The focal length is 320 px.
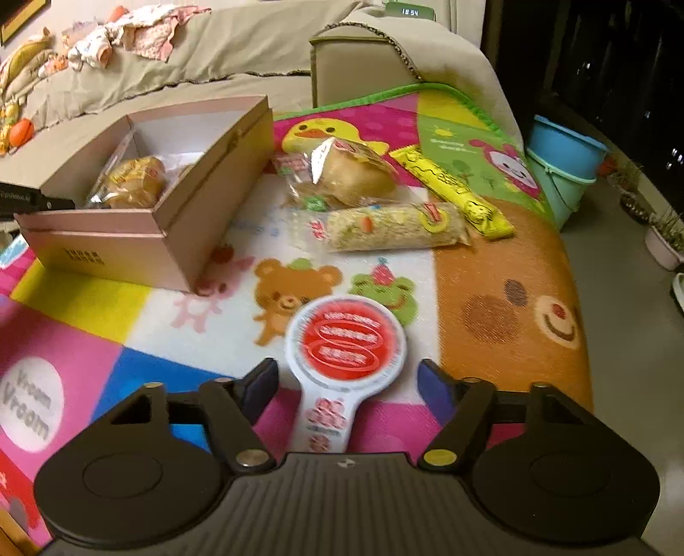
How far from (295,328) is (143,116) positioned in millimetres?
328

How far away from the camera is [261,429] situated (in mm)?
140

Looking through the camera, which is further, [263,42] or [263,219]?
[263,42]

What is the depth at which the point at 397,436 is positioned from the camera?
0.455 ft

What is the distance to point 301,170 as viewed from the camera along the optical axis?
0.266 m

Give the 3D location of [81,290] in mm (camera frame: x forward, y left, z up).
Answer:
(188, 211, 0)

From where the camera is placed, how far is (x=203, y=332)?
174mm

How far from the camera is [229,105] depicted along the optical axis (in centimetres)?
27.1

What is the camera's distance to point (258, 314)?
0.184 metres

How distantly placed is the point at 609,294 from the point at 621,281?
0.480ft

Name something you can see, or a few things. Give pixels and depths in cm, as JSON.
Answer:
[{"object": "round red-lidded packet", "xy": [345, 338], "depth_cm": 15.8}, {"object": "play mat", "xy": [505, 317], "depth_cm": 18.2}]

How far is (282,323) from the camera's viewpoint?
18.1cm

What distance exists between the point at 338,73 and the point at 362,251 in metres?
0.302

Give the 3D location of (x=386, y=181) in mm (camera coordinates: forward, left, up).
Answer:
(227, -29, 81)

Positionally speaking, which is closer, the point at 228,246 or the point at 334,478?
the point at 334,478

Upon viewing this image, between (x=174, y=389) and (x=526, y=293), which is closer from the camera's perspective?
(x=174, y=389)

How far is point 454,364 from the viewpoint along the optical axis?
0.535 feet

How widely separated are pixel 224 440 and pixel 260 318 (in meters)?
0.124
